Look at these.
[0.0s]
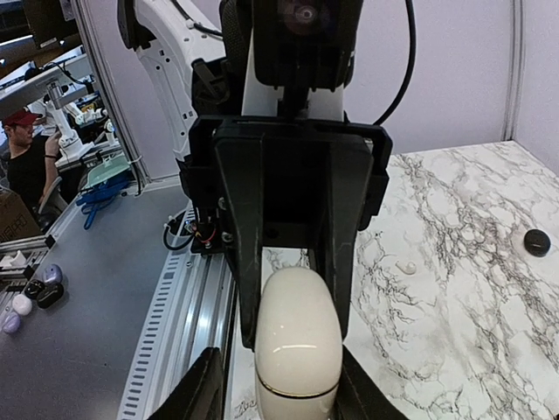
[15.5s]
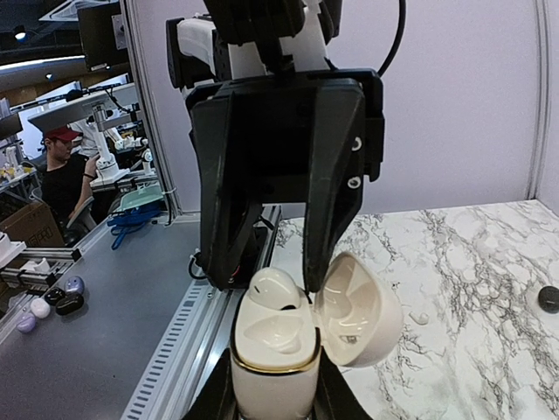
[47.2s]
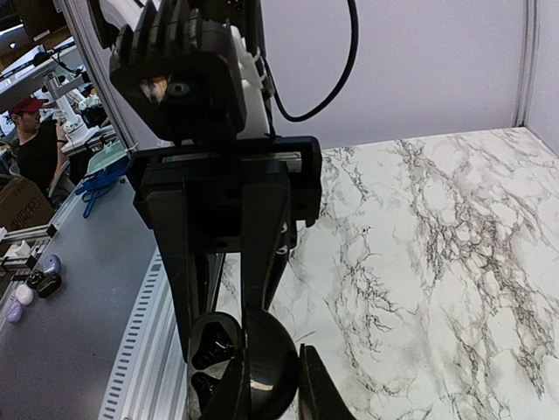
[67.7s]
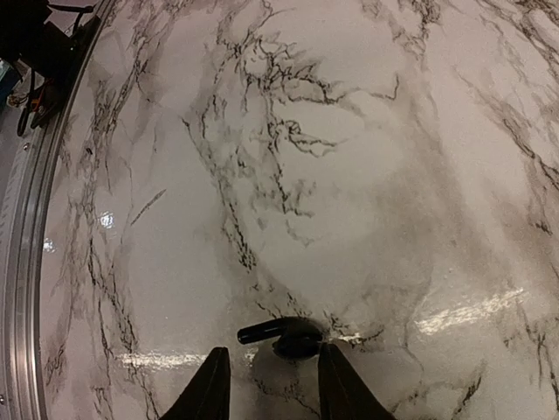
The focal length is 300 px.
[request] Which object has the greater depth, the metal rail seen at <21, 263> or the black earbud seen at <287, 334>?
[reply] the metal rail
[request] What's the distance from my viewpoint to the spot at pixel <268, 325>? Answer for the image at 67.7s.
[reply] 4.1 inches
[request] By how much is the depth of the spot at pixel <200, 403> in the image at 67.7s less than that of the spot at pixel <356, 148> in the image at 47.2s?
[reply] 21.7 inches
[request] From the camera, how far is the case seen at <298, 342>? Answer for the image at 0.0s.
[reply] 2.7 inches
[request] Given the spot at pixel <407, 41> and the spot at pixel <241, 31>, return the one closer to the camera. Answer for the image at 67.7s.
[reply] the spot at pixel <407, 41>
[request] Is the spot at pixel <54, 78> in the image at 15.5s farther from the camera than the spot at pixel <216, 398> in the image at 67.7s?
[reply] yes
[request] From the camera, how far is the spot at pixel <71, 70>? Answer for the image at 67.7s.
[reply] 11.0 inches
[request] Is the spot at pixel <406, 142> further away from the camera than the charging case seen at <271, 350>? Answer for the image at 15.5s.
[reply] yes
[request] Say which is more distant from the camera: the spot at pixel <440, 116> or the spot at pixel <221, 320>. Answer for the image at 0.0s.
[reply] the spot at pixel <440, 116>
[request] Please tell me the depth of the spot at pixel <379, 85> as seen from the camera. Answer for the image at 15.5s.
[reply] 5.4 inches
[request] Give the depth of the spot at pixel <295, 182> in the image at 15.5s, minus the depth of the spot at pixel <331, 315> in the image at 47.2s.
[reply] -7.3 inches
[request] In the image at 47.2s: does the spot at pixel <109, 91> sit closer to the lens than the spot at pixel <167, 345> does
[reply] no
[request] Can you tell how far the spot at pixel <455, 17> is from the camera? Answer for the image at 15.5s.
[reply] 19.8 inches
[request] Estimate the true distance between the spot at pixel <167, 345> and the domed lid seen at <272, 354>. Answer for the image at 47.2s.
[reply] 13.2 inches
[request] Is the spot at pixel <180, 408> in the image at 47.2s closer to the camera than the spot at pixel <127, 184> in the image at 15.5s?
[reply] yes
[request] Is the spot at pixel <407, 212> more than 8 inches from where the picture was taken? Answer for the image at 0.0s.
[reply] yes
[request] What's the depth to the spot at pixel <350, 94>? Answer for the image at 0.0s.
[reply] 24.9 inches
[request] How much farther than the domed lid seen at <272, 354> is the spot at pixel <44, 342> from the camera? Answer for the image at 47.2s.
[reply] 12.0 inches
